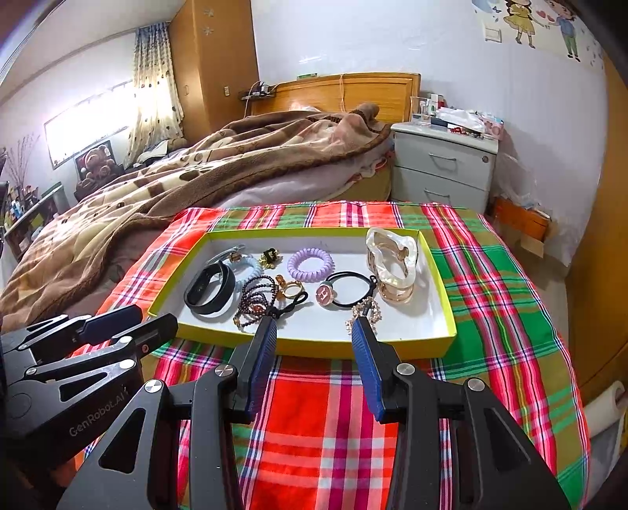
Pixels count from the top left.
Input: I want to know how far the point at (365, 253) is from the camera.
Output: About 28.7 cm.
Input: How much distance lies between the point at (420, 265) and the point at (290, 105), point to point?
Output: Best guess: 171.5 cm.
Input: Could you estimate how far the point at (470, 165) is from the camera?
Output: 63.5 cm.
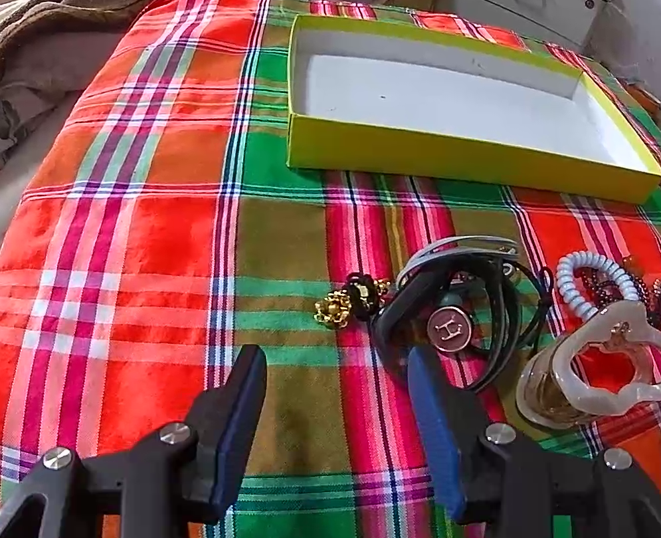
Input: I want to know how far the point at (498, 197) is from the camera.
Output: About 22.7 cm.
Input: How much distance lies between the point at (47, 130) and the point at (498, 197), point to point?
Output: Best guess: 45.3 cm.
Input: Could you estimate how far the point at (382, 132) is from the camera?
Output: 19.4 cm.
